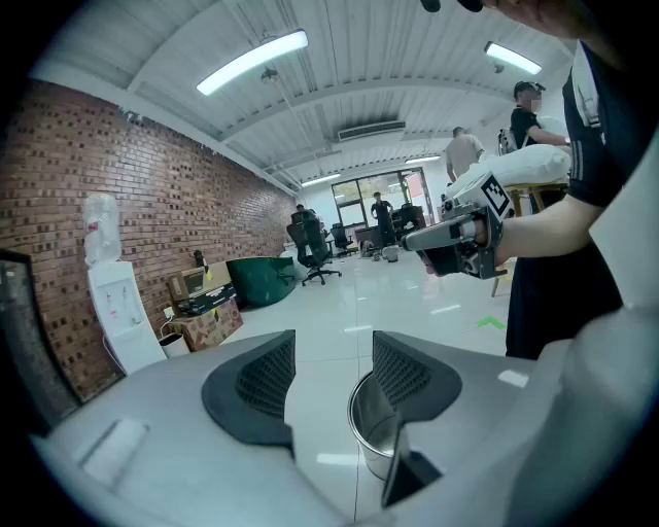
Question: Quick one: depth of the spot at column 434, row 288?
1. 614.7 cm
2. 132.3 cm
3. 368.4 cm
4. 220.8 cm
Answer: 2

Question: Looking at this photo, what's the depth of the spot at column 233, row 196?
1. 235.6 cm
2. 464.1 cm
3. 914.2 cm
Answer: 1

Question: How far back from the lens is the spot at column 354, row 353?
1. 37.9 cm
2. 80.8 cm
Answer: 2

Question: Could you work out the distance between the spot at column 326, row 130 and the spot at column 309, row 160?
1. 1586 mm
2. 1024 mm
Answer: 2

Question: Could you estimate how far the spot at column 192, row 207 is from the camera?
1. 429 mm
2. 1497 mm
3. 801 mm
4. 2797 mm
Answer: 2

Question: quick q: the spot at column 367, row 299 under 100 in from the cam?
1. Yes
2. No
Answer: 1

